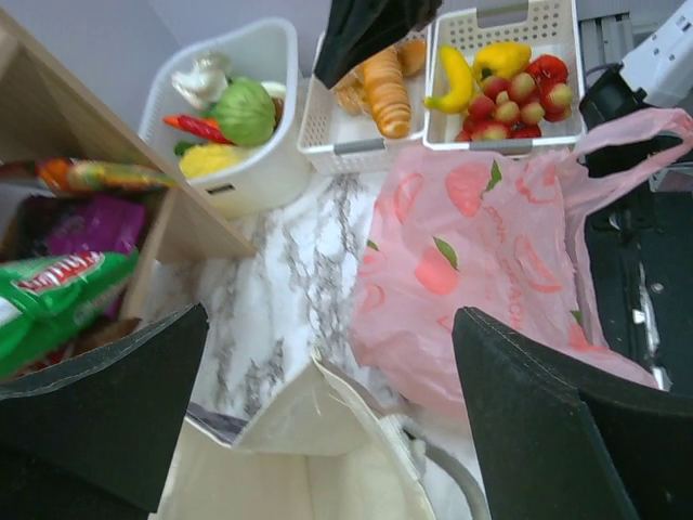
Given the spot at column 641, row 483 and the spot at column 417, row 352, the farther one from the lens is the spot at column 417, row 352.
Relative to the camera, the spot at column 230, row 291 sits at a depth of 27.6 in.
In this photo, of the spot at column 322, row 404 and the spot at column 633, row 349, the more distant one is the spot at column 633, row 349.
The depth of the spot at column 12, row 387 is 3.1 in.
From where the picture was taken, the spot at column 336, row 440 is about 15.9 in away.
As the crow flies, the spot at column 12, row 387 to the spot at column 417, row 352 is 15.5 in.
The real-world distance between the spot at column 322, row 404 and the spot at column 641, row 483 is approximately 10.3 in.
